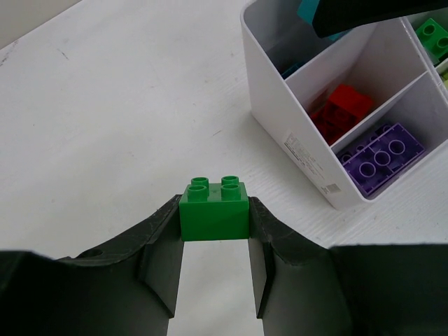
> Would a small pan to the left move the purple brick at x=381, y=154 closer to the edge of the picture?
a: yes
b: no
a
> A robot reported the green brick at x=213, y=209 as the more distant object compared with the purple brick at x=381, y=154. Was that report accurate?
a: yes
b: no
b
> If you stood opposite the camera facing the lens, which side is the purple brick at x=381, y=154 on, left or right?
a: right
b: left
b
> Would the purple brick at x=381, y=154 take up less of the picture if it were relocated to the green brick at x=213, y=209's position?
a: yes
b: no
b
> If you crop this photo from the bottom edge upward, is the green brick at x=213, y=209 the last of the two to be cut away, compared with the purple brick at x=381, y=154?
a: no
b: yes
a
